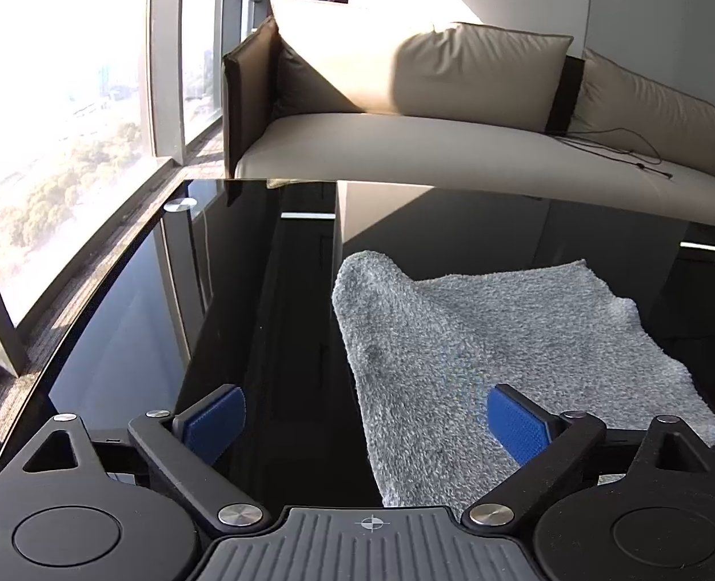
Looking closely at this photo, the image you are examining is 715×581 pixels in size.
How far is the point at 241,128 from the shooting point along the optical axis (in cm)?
75.5

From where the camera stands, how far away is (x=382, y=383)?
0.25 meters

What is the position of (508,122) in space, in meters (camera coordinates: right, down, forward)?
(0.469, -0.526, 1.199)

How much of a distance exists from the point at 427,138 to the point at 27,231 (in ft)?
3.67

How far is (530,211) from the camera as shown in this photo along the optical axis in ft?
1.61

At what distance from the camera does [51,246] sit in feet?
3.53

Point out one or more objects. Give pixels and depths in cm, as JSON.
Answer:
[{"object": "glossy black table", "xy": [205, 301], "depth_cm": 30.9}, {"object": "grey terry towel", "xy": [491, 340], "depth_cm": 28.4}, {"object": "beige sofa", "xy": [502, 140], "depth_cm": 95.8}]

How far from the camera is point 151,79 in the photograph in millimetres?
1702

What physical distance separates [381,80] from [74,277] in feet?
3.62

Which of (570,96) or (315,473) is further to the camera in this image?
(570,96)

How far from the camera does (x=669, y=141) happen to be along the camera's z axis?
1.25 metres

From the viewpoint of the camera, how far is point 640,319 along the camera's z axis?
1.044 ft

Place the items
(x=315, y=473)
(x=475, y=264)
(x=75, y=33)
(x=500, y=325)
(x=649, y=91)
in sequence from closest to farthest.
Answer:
(x=315, y=473)
(x=500, y=325)
(x=475, y=264)
(x=75, y=33)
(x=649, y=91)

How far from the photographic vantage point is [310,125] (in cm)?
96.4

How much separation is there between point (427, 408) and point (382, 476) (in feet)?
0.17

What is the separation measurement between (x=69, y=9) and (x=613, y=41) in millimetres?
2016

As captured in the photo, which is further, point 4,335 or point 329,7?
point 329,7

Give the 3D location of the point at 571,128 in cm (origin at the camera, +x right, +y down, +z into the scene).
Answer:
(76.8, -58.3, 131.3)
